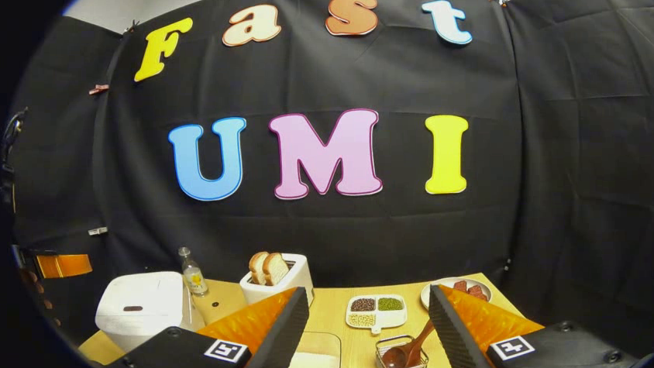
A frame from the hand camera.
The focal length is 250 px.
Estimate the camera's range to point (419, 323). Maybe 19.8 inches.
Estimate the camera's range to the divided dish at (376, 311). Maybe 22.7 inches.
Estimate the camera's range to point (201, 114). Maybe 31.6 inches.
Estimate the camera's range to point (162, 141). Maybe 31.5 inches.
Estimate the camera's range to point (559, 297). Maybe 20.2 inches.
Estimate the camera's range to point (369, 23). Maybe 30.2 inches.
